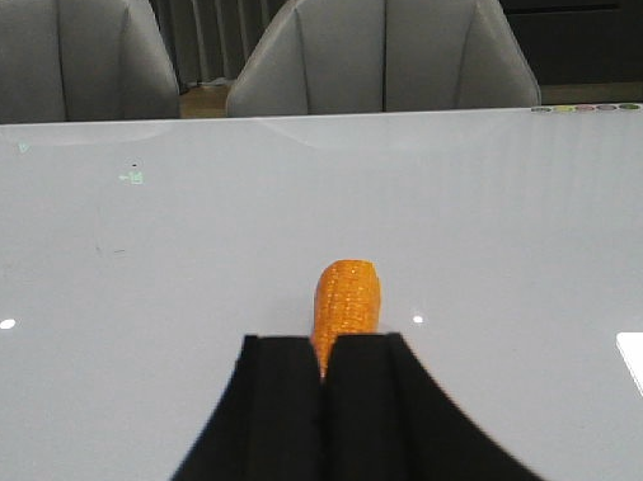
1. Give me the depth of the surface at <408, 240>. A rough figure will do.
0.54 m
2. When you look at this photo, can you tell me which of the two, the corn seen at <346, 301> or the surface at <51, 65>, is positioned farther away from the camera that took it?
the surface at <51, 65>
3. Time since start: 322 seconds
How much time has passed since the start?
322 seconds
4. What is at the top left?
It is a grey padded chair.
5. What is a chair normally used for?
It is used for sitting on.
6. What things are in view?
A bumpy orange object, a pale table, grey chairs and a black gripper.
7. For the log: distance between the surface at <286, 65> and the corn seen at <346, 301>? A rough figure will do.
0.68 m
